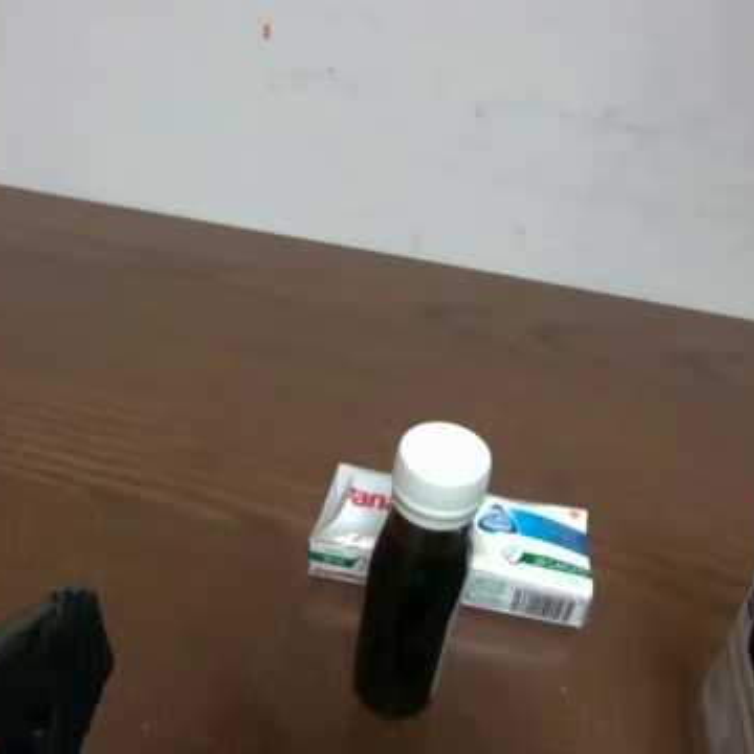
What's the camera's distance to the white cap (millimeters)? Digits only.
206
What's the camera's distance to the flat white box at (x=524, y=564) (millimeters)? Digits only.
284
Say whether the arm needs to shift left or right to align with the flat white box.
right
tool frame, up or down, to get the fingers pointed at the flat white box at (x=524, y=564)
down
